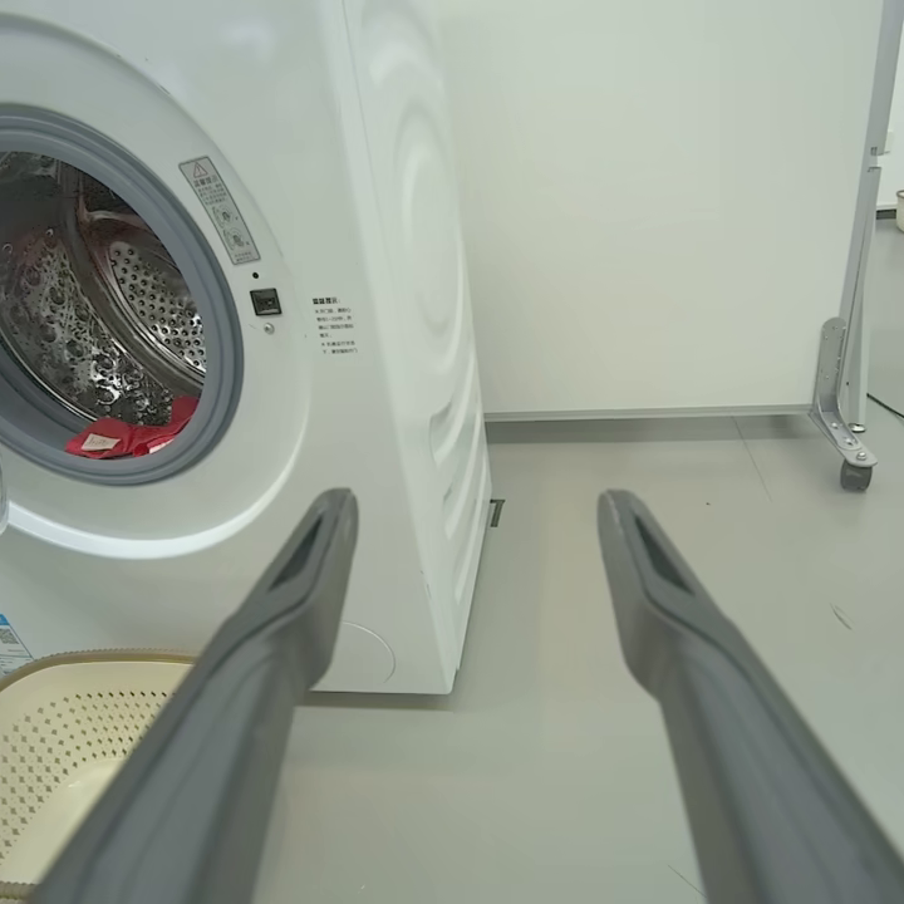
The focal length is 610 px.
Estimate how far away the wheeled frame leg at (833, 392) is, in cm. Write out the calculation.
Actual span ≈ 24.3 cm
Opposite edges: (821, 332), (854, 490)
Apparent span = √((854 − 821)² + (490 − 332)²) = 161 px
Distance from the camera = focal length × actual span / apparent span = 610 × 24.3 / 161 = 92.1 cm
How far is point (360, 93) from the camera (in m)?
0.43
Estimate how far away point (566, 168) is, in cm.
86.8
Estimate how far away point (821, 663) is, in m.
0.64
